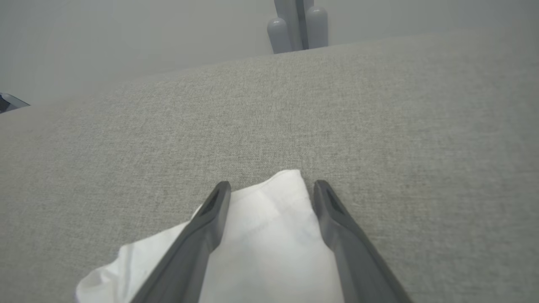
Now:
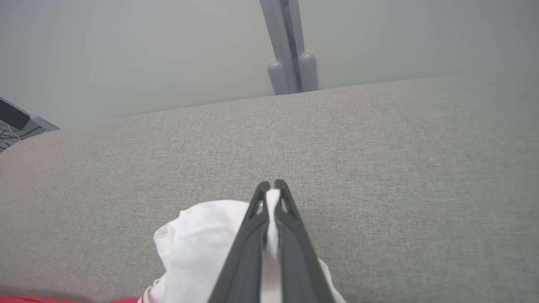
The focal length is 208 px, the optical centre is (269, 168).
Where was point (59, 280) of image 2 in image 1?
out of view
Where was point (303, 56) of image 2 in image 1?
[311, 11]
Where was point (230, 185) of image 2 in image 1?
[207, 190]
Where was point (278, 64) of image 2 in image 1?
[281, 21]
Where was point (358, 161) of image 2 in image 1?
[424, 151]
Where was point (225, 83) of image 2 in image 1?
[215, 50]
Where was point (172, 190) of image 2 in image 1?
[122, 194]
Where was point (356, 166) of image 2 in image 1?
[423, 160]
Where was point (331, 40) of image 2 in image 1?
out of view
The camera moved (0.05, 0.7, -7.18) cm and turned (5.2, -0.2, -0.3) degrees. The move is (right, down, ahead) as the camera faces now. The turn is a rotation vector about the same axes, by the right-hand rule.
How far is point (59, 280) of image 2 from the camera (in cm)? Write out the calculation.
Same point in image 1: out of view, so can't triangulate
Depth ≈ 18.5 cm
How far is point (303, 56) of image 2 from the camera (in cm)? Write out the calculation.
Same point in image 1: (311, 11)
Lens distortion: small
Without the rotation = (311, 11) rotated by (-5.2, 0.2, 0.3) degrees = (310, 39)
Disparity in y = 39 − 56 = -17 px
Pixels from centre = 39 − 168 = -129 px
Depth = (focal length × move down − pixels from centre × move ahead) / disparity = (208 × 0.7 − (-129) × (-7.18)) / (-17) = (145.6 − 926.22) / (-17) = -780.62 / (-17) = 45.9 cm
